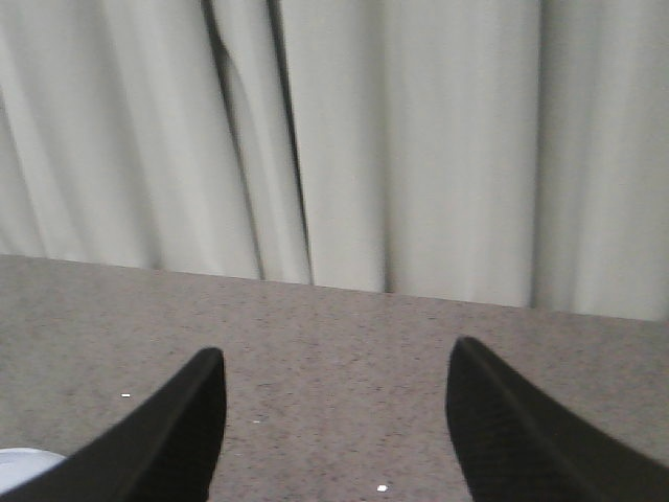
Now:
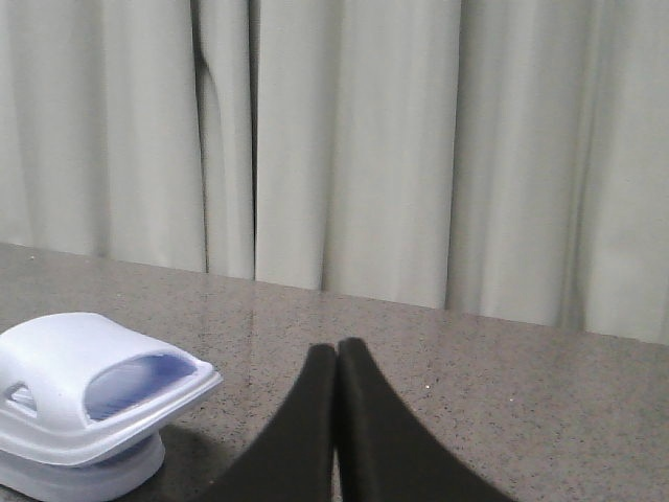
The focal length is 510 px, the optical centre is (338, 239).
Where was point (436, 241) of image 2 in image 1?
[517, 236]
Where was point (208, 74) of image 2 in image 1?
[232, 66]
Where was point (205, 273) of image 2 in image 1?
[262, 280]
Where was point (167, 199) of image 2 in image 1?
[209, 206]
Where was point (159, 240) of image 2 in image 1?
[209, 247]
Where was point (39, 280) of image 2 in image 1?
[96, 313]
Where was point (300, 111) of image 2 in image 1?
[341, 100]
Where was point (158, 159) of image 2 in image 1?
[192, 165]
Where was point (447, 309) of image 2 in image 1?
[534, 307]
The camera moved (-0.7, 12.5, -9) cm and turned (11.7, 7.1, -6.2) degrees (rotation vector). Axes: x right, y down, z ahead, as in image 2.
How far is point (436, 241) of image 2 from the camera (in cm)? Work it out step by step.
Match in image 1: (517, 236)
Lens distortion: small
Corrected for the turn = (517, 236) rotated by (-11.7, -7.1, 6.2) degrees = (446, 356)
Shift in y = 356 - 241 = 115 px
Pixels from centre = 356 - 239 = 117 px
Depth = (focal length * move down - pixels from centre * move ahead) / shift = (510 * 12.5 - 117 * (-9)) / 115 = (6375 - (-1053)) / 115 = 7428 / 115 = 64.6 cm
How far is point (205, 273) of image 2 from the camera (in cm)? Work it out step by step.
Match in image 1: (262, 280)
Lens distortion: small
Corrected for the turn = (262, 280) rotated by (-11.7, -7.1, 6.2) degrees = (181, 378)
Shift in y = 378 - 273 = 105 px
Pixels from centre = 378 - 239 = 139 px
Depth = (focal length * move down - pixels from centre * move ahead) / shift = (510 * 12.5 - 139 * (-9)) / 105 = (6375 - (-1251)) / 105 = 7626 / 105 = 72.6 cm
